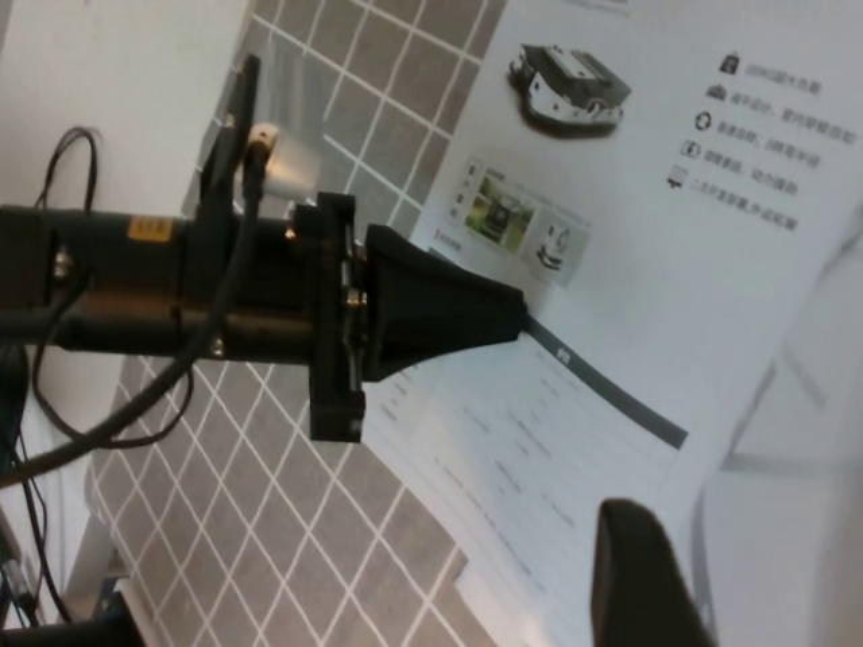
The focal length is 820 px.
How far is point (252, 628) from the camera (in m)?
0.50
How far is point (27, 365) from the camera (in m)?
0.84
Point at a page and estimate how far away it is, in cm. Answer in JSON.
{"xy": [649, 169], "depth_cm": 32.5}
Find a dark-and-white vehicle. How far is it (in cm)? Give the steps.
Location: (568, 90)
Endpoints: (559, 131), (575, 50)
Apparent size = √((575 − 559)² + (131 − 50)²) = 83 px
Real size ≈ 3.8 cm
Distance from the camera = focal length × real size / apparent size = 820 × 3.8 / 83 = 37.5 cm
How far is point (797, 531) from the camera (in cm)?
26.5
